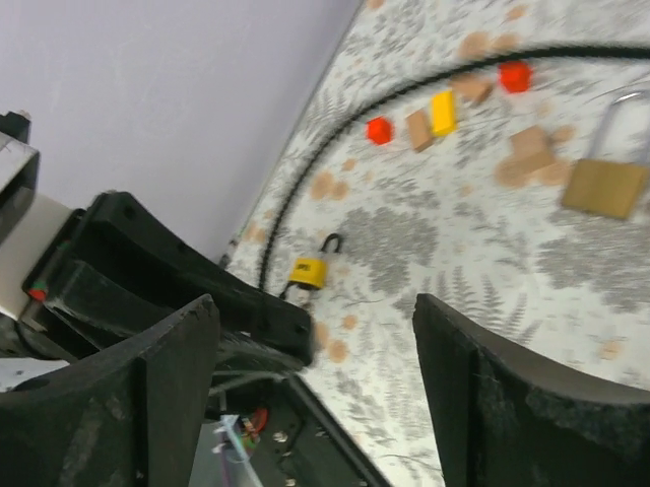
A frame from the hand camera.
Query: Farther one, pixel <586, 230> or pixel <7, 60>?
A) pixel <7, 60>
B) pixel <586, 230>
Result: A
Query: How far apart, point to point, are pixel <480, 207> and pixel <319, 419>?
A) 45.9 centimetres
B) 20.7 centimetres
C) 13.9 centimetres
D) 30.8 centimetres
Result: D
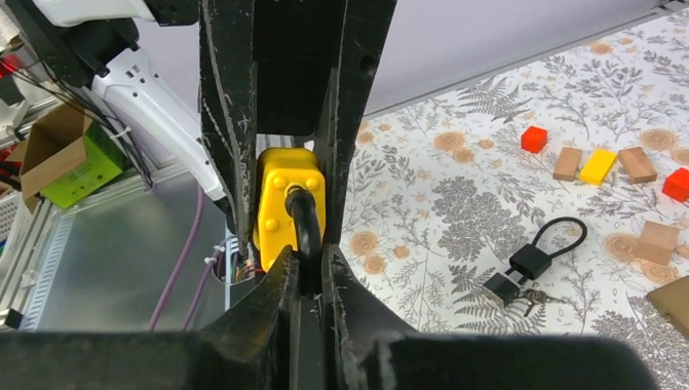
Query: Farther one, pixel <291, 307> or pixel <543, 38>?
A) pixel <291, 307>
B) pixel <543, 38>
Result: B
Query: How far apart, point to point, are pixel <103, 388> and pixel <97, 85>?
A) 35.8 centimetres
B) 24.3 centimetres
C) 77.7 centimetres
D) 52.7 centimetres
Result: D
